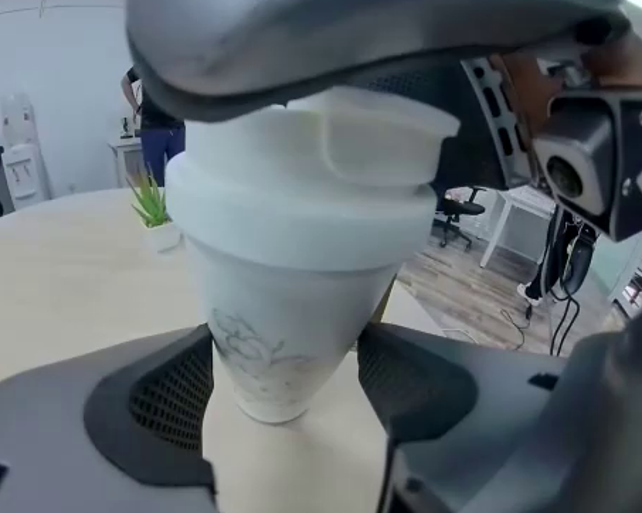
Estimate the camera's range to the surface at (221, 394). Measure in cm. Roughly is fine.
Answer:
15 centimetres
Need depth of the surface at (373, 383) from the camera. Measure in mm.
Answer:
88 millimetres
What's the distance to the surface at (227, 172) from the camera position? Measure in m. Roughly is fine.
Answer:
0.04 metres
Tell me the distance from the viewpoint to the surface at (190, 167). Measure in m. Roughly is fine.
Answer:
0.04 metres
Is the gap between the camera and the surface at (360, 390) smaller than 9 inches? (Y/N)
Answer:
Y
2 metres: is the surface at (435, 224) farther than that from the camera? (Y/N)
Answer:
Y
